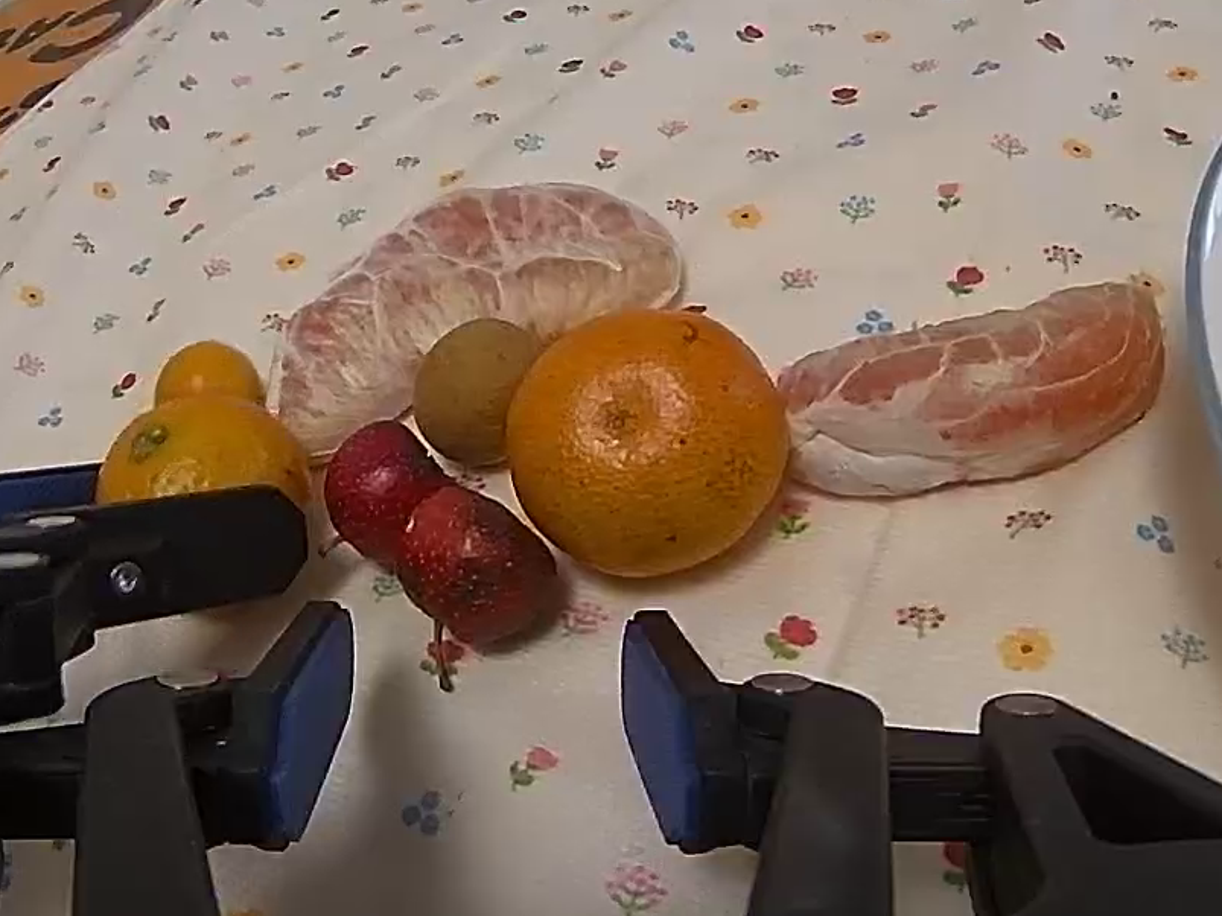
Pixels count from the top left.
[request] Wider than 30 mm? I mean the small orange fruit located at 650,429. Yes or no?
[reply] Yes.
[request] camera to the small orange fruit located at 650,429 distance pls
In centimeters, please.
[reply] 16.6 cm.
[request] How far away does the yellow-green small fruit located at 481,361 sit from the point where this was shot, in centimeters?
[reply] 20.7 cm.
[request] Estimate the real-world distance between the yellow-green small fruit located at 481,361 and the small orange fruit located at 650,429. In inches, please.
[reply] 1.9 in.
